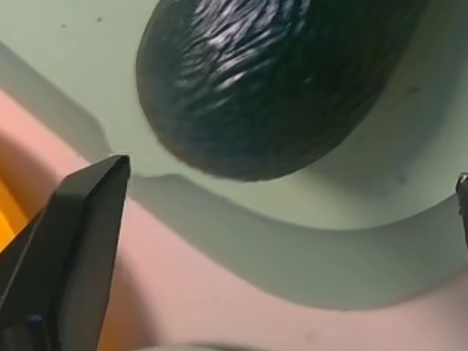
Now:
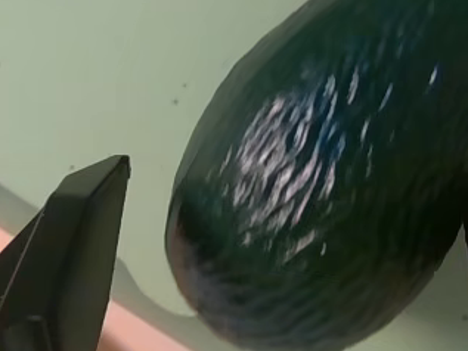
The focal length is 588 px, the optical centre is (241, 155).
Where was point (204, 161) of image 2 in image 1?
out of view
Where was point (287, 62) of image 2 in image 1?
out of view
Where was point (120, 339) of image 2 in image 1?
hidden
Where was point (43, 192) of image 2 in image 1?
[34, 48]
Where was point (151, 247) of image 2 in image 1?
[126, 109]
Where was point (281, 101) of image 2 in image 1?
out of view
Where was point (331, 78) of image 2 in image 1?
out of view
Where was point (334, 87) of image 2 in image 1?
out of view
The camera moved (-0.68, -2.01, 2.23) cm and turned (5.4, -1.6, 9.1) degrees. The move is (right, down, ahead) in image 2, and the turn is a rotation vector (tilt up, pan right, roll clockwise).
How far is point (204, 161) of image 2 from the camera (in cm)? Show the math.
In image 1: out of view, so can't triangulate
Depth by eye: about 9.8 cm
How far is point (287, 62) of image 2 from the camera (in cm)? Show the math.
In image 1: out of view, so can't triangulate
Depth by eye: about 9.0 cm
